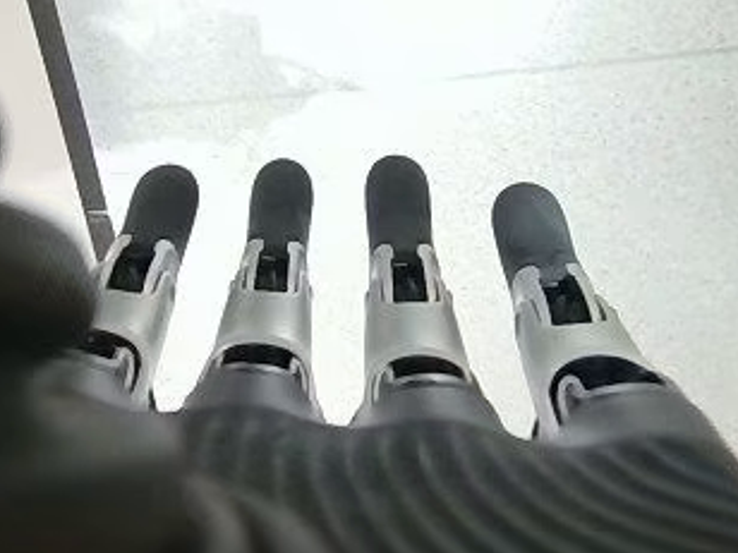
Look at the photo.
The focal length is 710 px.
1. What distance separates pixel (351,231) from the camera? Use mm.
Approximately 586 mm
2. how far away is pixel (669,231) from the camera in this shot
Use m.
Approximately 0.61 m
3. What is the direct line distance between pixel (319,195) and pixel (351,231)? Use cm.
Approximately 4 cm
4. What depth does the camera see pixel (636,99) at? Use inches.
Approximately 22 in
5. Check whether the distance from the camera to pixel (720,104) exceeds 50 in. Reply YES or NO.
NO
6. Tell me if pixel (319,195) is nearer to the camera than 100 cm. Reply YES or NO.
YES
